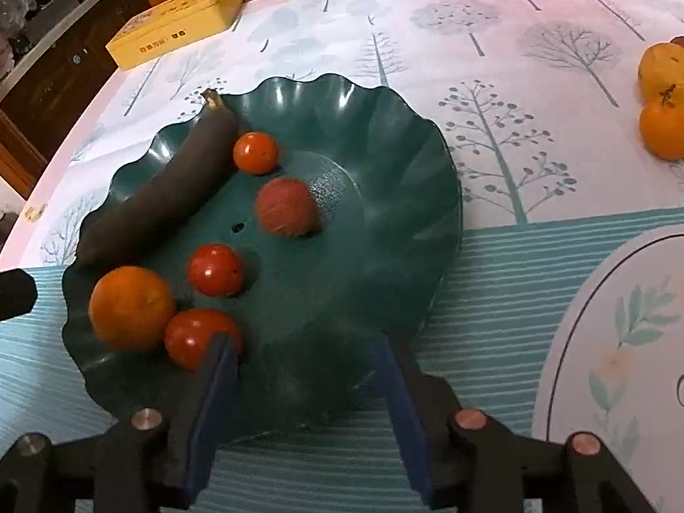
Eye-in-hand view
[request] If the left and right halves of the photo were swapped, would the blackened banana end up in the left half?
[reply] no
[request] To make the blackened banana bump the reddish lychee by a sideways shove, should the shove go rightward or leftward, as the camera sees it?
[reply] rightward
